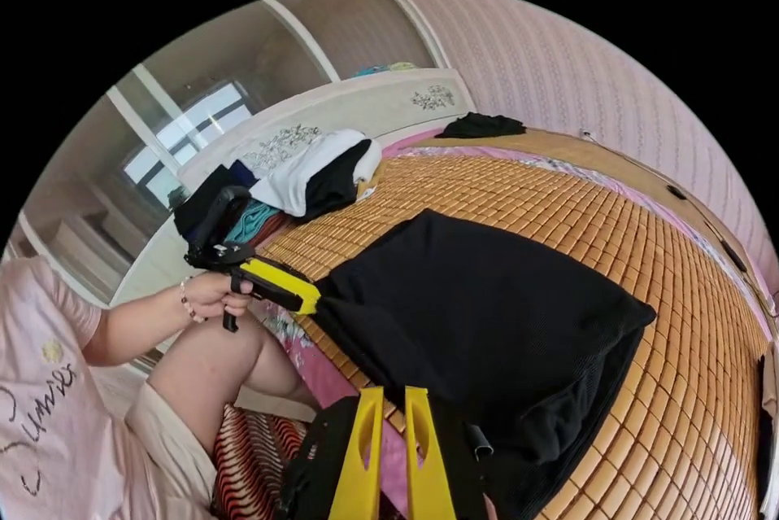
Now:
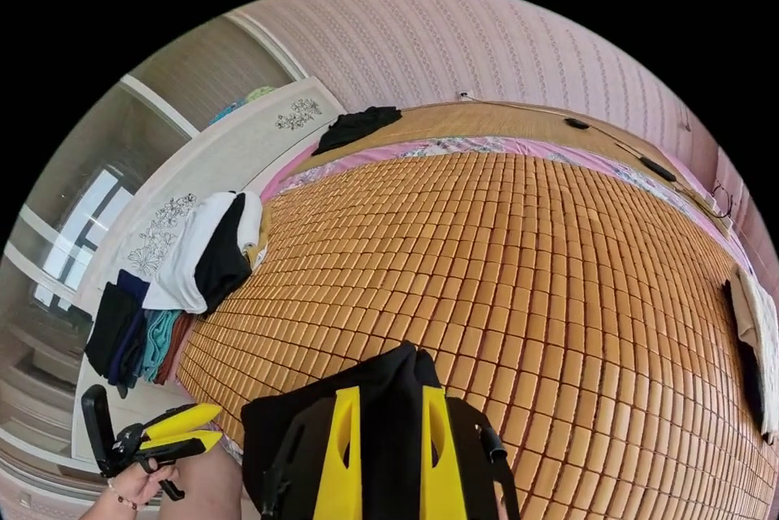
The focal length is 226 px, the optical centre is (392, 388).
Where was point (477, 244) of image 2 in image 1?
[555, 232]
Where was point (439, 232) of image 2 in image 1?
[527, 215]
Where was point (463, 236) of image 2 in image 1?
[546, 224]
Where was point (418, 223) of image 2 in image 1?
[513, 205]
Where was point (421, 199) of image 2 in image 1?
[521, 192]
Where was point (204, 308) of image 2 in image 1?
[303, 213]
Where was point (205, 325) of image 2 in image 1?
[294, 231]
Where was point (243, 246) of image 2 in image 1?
[357, 178]
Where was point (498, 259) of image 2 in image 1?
[569, 245]
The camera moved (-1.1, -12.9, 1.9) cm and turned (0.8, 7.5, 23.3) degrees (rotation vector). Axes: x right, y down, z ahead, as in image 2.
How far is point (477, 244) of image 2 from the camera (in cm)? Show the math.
Match in image 1: (555, 232)
Lens distortion: too large to triangulate
Depth by eye ≈ 27.9 cm
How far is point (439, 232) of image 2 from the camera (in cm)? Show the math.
Match in image 1: (527, 215)
Lens distortion: too large to triangulate
Depth by eye ≈ 30.8 cm
